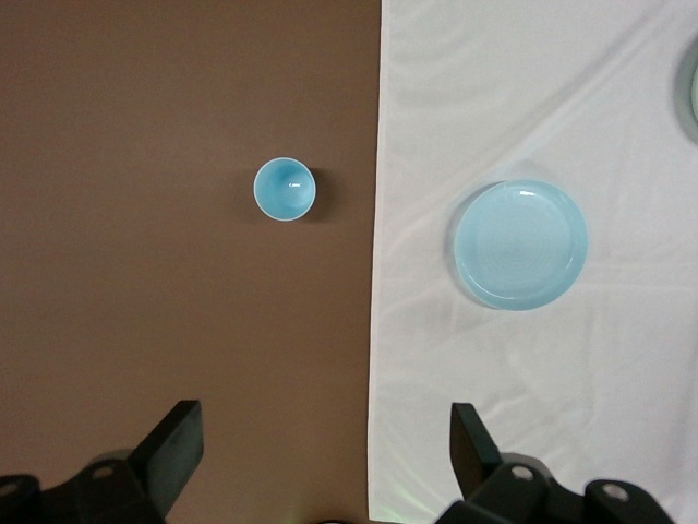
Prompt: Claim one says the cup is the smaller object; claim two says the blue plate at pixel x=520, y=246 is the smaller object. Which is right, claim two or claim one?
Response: claim one

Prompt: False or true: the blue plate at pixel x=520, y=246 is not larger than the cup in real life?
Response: false

